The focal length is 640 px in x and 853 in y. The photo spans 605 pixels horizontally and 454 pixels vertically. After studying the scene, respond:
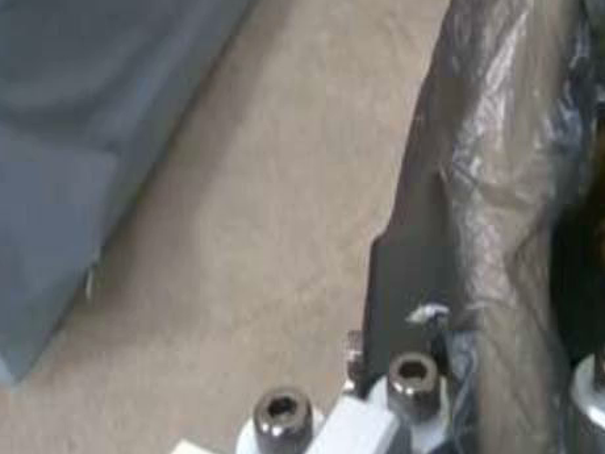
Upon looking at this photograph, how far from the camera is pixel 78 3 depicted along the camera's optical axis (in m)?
0.524

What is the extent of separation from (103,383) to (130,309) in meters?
0.063

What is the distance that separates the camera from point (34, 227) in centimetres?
49.2

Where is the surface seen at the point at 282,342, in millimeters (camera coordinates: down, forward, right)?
(82, 615, -16)

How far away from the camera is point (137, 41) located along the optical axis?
1.977ft

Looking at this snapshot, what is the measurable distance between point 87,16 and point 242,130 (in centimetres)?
26.2

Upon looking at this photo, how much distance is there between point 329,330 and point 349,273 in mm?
54

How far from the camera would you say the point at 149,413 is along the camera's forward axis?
600 millimetres

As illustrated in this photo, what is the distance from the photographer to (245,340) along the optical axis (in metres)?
0.624

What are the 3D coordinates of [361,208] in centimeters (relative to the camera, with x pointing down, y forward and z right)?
(-1.4, 68.6, 6.5)

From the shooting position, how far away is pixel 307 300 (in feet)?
2.087

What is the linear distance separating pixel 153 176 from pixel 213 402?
0.794 ft

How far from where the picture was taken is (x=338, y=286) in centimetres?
63.9

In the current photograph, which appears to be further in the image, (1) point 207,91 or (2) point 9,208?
(1) point 207,91

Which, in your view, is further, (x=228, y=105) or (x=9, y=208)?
(x=228, y=105)

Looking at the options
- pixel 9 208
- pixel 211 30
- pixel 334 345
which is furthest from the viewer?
pixel 211 30

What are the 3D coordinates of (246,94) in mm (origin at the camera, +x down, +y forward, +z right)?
(-122, 808, -64)

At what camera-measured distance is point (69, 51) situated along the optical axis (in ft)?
1.717

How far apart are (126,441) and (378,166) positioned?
1.078 feet

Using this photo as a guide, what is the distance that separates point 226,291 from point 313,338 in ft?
0.329

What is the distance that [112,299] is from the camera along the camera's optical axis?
2.205ft

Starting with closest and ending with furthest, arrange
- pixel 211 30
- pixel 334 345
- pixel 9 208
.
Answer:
pixel 9 208
pixel 334 345
pixel 211 30

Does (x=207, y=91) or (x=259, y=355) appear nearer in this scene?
(x=259, y=355)
